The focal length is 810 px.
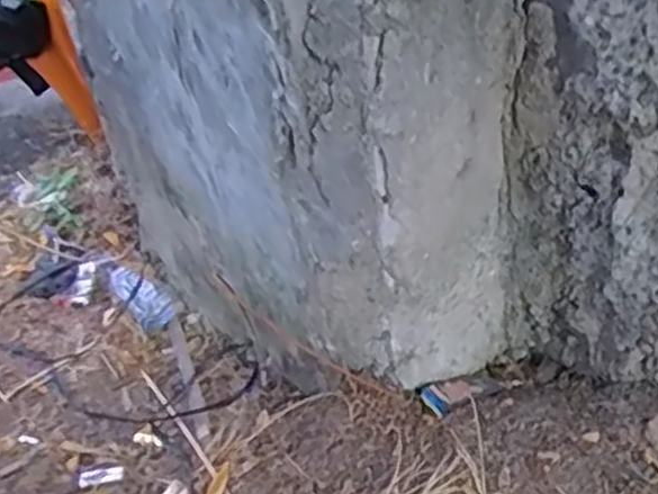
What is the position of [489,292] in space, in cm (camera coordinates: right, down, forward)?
(22.4, 6.2, 110.7)

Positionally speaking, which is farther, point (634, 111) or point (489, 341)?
point (489, 341)

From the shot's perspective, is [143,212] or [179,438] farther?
[143,212]

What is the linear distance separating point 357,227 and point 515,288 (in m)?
0.279

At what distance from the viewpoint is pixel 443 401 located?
104.5cm

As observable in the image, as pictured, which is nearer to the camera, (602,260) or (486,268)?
(602,260)

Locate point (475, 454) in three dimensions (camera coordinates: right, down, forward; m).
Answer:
(0.181, 0.256, 0.972)

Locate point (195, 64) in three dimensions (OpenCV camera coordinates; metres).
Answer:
(-0.160, -0.223, 1.071)

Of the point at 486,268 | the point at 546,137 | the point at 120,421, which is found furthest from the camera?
the point at 120,421

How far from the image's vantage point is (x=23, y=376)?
4.427 ft

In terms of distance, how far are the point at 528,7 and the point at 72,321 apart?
0.926 m

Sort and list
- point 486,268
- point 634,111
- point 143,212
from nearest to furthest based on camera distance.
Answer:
point 634,111, point 486,268, point 143,212

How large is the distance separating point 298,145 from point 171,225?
521mm

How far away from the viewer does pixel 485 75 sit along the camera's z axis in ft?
3.112

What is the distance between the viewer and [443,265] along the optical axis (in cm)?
103.2

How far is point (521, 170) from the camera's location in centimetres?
101.2

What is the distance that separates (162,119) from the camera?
1.241 metres

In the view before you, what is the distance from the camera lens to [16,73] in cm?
185.3

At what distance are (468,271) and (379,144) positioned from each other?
24.9cm

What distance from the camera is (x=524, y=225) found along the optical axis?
105.6 cm

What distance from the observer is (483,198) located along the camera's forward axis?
1.031 metres

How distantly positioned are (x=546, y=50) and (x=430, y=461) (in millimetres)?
509

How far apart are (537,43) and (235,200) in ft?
1.472
